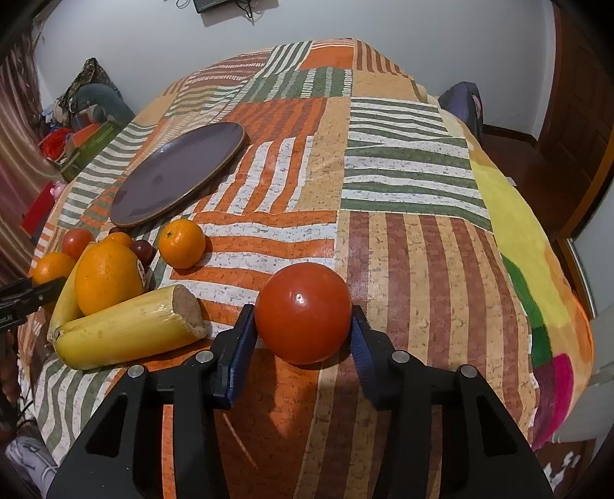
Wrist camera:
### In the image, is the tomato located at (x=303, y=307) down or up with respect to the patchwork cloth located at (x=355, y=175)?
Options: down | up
down

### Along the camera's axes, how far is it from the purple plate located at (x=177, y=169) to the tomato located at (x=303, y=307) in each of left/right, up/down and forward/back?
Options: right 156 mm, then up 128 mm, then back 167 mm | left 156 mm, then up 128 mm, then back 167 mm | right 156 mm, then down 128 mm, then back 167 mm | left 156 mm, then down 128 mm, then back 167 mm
right 156 mm, then down 128 mm, then back 167 mm

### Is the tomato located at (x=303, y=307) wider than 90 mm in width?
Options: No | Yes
No

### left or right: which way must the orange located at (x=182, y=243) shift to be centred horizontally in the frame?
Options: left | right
right

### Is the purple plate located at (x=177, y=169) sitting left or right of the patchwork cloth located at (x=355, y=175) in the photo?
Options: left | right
left

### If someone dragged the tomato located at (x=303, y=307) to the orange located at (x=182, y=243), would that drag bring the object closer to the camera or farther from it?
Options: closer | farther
farther

